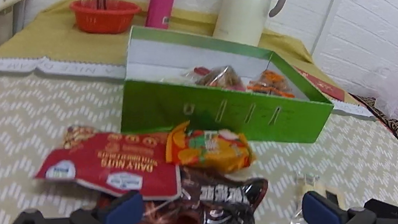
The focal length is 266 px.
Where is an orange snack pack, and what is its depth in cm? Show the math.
Position in the image: (210, 151)
Edge pixels: (166, 140), (254, 157)
Size in pixels = √((254 - 166)² + (157 - 140)²) = 90 px
True size ≈ 9.4 cm
Distance from the camera = focal length × true size / size in pixels = 266 × 9.4 / 90 = 27.8 cm
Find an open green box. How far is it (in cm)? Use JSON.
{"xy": [219, 115], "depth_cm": 30.8}
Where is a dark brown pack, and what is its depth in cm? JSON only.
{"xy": [222, 209], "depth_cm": 21.1}
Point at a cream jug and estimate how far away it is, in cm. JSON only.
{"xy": [249, 1], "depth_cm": 63.5}
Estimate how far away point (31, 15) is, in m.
0.57
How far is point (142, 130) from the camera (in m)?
0.29
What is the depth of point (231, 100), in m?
0.30
